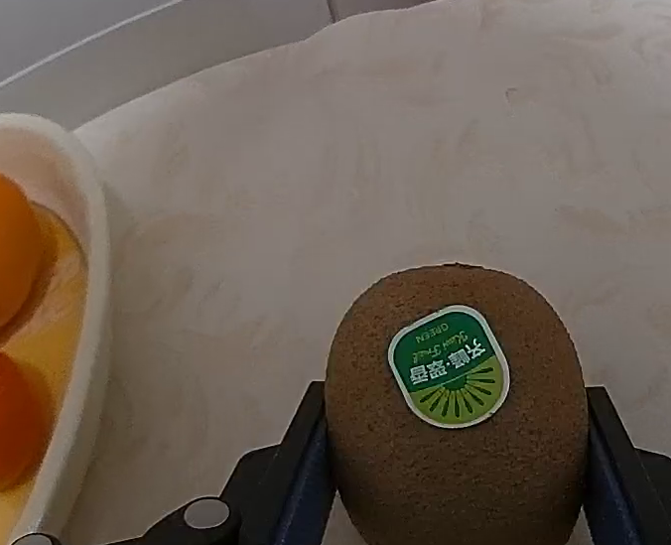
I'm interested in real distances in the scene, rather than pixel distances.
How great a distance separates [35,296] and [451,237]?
0.129 meters

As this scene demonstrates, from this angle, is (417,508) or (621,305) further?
(621,305)

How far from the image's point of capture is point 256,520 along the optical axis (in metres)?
0.081

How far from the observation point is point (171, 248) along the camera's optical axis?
0.183 metres

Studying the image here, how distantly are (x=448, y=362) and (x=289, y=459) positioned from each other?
0.029m

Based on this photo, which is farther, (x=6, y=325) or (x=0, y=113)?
(x=0, y=113)

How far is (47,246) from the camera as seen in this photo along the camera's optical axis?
18.7 centimetres

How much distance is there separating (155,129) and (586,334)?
16.2 centimetres

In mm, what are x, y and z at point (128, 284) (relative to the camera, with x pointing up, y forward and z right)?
(-4, 179, -63)

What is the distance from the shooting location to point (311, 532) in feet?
0.297

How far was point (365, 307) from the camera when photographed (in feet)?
0.359

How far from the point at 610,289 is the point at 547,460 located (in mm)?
67

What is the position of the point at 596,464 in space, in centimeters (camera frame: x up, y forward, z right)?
(-3.1, 8.7, 4.0)

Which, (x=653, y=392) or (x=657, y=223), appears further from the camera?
(x=657, y=223)

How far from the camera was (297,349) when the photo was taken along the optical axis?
0.152m

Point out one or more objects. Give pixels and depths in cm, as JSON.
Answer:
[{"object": "kiwi", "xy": [455, 436], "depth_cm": 8.9}]

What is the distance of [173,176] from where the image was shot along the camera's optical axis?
0.655ft

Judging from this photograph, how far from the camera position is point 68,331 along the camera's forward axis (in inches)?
6.61
